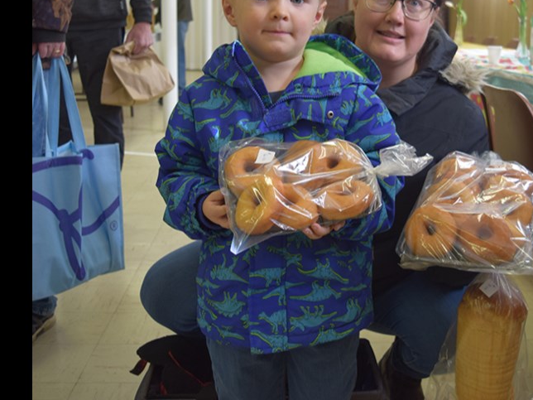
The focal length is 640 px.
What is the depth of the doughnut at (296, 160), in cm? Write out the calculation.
Edge pixels: (283, 175), (318, 142)
Physical size: about 7.4 cm
Apparent size = sqrt((318 - 283)^2 + (175 - 142)^2) = 48 px
Depth = focal length * physical size / apparent size = 640 * 7.4 / 48 = 98.7 cm
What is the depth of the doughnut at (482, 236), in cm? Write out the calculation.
Edge pixels: (456, 240), (513, 240)
Physical size: about 9.2 cm
Apparent size = 513 - 456 = 57 px
Depth = focal length * physical size / apparent size = 640 * 9.2 / 57 = 103.3 cm
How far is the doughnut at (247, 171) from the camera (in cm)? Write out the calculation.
Edge pixels: (272, 150), (232, 192)
Physical size: about 8.8 cm
Apparent size = sqrt((272 - 232)^2 + (192 - 150)^2) = 58 px
Depth = focal length * physical size / apparent size = 640 * 8.8 / 58 = 97.1 cm
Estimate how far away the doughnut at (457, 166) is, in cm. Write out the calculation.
Edge pixels: (432, 172), (476, 160)
Physical size: about 8.5 cm
Apparent size = sqrt((476 - 432)^2 + (172 - 160)^2) = 46 px
Depth = focal length * physical size / apparent size = 640 * 8.5 / 46 = 118.3 cm
